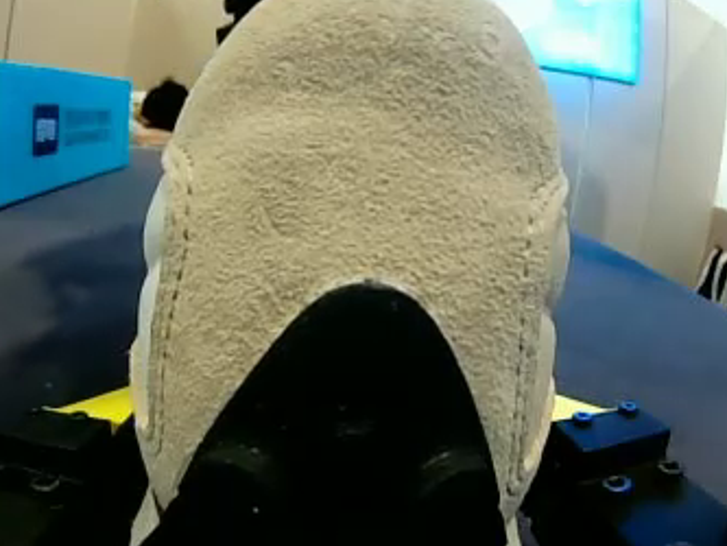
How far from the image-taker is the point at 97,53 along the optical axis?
2.082 meters

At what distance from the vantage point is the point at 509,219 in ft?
0.199

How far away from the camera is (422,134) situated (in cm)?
5.9

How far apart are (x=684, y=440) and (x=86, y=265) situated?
0.337 m

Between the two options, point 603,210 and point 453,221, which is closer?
point 453,221

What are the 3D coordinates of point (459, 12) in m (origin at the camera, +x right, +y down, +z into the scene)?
(0.014, -0.037, 0.058)

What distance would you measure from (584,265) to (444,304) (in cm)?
38.5

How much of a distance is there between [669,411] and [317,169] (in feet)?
0.656

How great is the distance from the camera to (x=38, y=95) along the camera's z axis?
36.3 centimetres

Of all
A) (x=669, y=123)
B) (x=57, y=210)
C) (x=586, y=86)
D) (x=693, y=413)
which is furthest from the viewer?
(x=669, y=123)

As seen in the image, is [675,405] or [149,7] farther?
[149,7]

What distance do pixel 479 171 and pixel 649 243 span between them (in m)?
2.792

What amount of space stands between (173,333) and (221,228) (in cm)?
1.6

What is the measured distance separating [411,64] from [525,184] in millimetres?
23

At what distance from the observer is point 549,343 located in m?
0.068

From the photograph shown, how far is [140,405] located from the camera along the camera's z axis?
0.063 meters

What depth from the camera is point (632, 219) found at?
2.229 meters

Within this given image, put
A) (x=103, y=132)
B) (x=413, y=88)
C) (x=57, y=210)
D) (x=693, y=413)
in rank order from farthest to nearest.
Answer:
(x=103, y=132) → (x=57, y=210) → (x=693, y=413) → (x=413, y=88)

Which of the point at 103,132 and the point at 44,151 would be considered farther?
the point at 103,132

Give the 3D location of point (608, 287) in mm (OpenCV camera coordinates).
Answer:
(200, 17, 342)

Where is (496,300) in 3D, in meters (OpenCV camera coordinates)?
(0.018, 0.004, 0.061)

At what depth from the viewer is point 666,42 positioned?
190.4 cm

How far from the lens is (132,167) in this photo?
64.4cm
